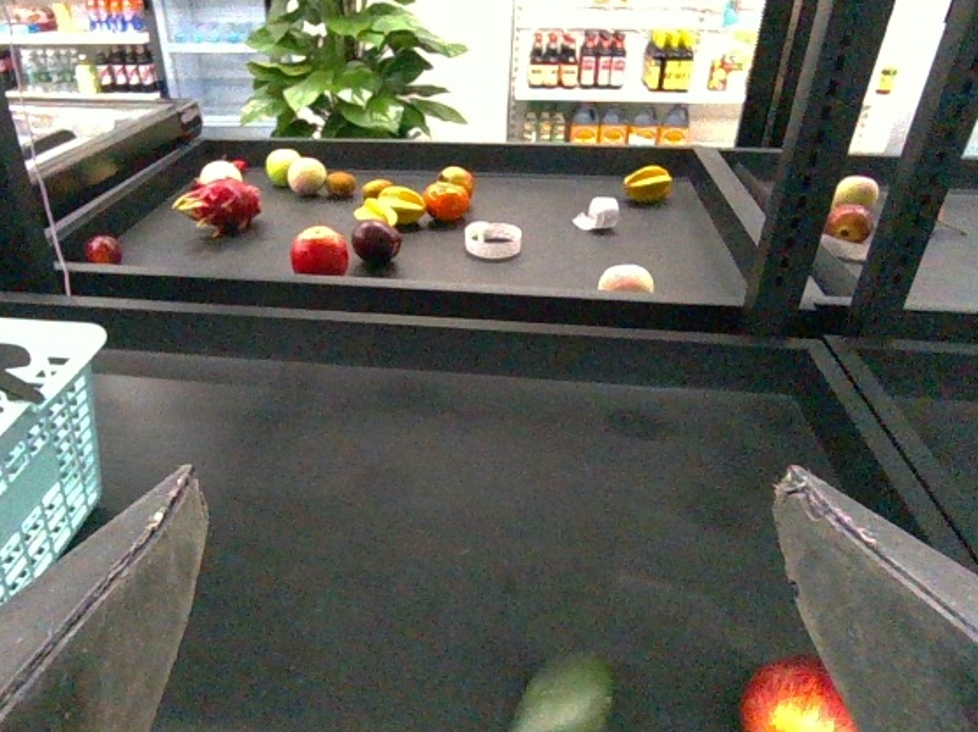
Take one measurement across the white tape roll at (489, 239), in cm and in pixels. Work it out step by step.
Real size ≈ 9.3 cm
Edges: (466, 240), (520, 240)
Size in pixels = 520 − 466 = 54 px
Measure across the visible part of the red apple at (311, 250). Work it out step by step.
Real size ≈ 8.7 cm
Edges: (292, 250), (348, 250)
Size in pixels = 348 − 292 = 56 px
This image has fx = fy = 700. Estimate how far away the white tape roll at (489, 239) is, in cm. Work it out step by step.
Depth = focal length × real size ÷ size in pixels = 700 × 9.3 ÷ 54 = 120.6 cm
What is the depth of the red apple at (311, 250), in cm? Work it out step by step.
Depth = focal length × real size ÷ size in pixels = 700 × 8.7 ÷ 56 = 108.7 cm
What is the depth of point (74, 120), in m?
1.47
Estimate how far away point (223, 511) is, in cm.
69.1
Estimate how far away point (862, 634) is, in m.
0.08
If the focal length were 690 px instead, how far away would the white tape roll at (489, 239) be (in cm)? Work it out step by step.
Depth = focal length × real size ÷ size in pixels = 690 × 9.3 ÷ 54 = 118.8 cm
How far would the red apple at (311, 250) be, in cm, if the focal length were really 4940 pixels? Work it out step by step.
Depth = focal length × real size ÷ size in pixels = 4940 × 8.7 ÷ 56 = 767.5 cm
